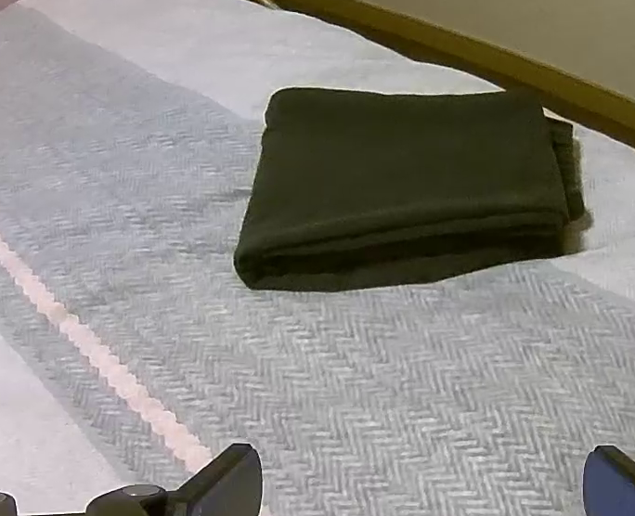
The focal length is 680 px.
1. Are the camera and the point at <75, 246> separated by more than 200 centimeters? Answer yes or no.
No.
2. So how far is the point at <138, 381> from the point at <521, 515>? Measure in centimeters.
34.8 centimeters.
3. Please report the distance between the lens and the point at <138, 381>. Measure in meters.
0.585 meters.
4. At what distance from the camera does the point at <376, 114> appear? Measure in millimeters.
671 millimeters.
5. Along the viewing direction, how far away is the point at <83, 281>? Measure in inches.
27.6 inches.
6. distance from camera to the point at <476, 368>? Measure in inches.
19.7 inches.
